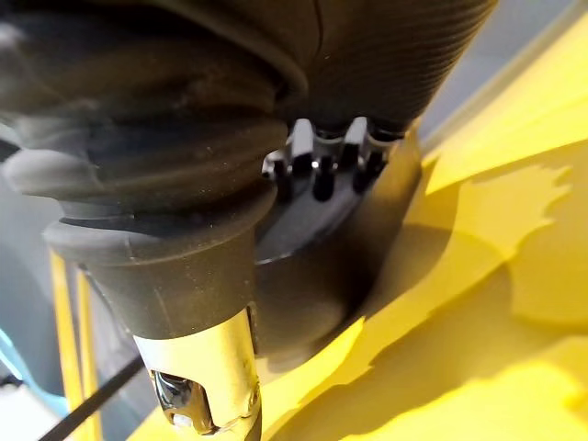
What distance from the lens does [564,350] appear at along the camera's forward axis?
0.282ft

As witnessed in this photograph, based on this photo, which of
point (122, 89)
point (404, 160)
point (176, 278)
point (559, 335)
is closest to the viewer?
point (122, 89)

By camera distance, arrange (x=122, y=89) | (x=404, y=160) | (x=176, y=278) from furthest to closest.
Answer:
(x=404, y=160) → (x=176, y=278) → (x=122, y=89)

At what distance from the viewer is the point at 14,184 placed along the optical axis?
50 mm

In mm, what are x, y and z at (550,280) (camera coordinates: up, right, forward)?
(-18, 98, 103)

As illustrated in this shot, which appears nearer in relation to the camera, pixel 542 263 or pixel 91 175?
pixel 91 175

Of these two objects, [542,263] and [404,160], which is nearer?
[542,263]

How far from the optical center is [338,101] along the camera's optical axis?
0.09m

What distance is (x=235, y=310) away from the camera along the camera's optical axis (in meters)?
0.07

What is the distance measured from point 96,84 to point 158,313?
0.05 metres

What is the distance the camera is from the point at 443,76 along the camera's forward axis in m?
0.08

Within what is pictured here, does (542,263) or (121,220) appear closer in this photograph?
(121,220)

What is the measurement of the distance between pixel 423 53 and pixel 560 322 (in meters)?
0.10

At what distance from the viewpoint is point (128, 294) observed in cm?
6.3

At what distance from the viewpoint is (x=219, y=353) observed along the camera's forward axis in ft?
0.24

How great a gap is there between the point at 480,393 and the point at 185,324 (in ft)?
0.34

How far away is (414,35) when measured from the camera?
0.207ft

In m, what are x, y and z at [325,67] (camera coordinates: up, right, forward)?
(0.042, 0.010, 0.070)

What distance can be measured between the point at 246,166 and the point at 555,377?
0.11 meters

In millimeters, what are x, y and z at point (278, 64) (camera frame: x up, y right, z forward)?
(34, -2, 57)

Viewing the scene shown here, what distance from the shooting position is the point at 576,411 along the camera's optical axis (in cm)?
7.5

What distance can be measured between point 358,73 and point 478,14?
0.03 meters

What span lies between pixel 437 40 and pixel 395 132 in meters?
0.05
